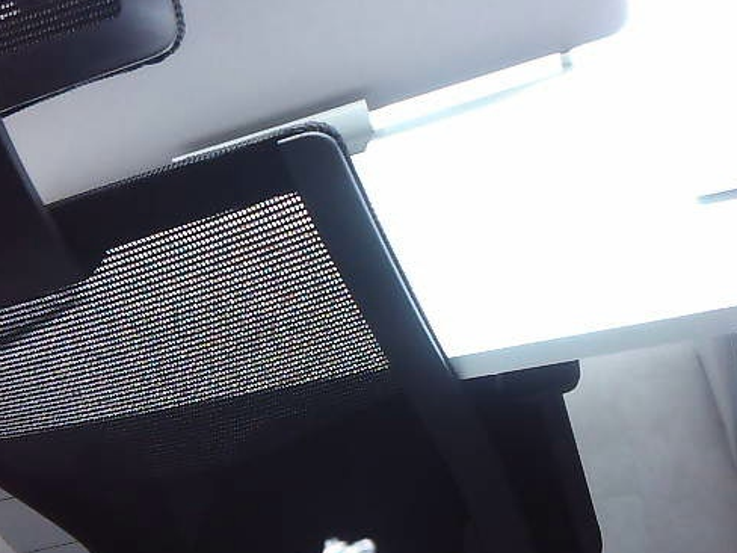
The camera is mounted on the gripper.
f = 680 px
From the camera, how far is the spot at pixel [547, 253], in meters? 0.639 meters
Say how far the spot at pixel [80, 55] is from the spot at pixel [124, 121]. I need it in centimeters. 93.0 centimeters
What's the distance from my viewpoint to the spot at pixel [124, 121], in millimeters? 1261 millimeters
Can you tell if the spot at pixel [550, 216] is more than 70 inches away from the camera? no
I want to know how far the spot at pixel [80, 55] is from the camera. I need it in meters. 0.387 meters
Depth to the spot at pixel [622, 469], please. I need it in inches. 52.6 inches
